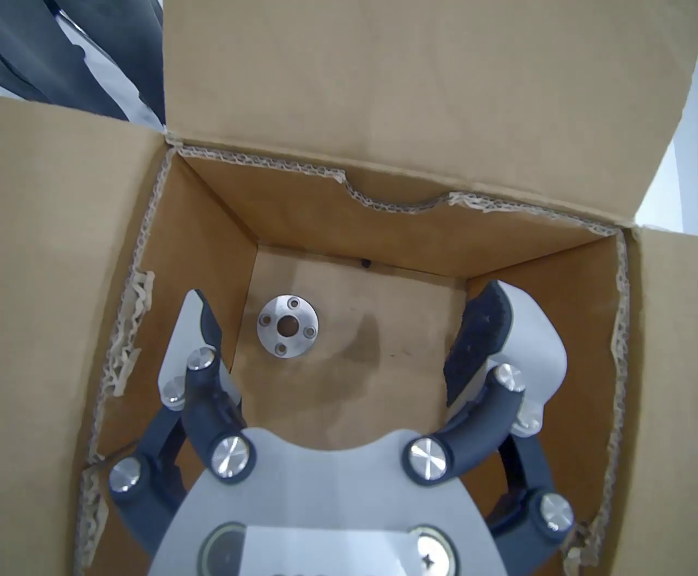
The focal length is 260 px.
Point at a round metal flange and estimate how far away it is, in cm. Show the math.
Pixel: (287, 323)
Opposite edges: (287, 294), (287, 357)
Apparent size = 357 - 294 = 63 px
Real size ≈ 5.8 cm
Distance from the camera = focal length · real size / apparent size = 260 · 5.8 / 63 = 23.9 cm
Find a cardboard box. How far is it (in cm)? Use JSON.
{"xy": [454, 144], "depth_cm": 10.9}
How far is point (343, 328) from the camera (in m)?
0.257
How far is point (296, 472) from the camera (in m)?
0.056
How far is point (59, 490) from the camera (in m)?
0.093
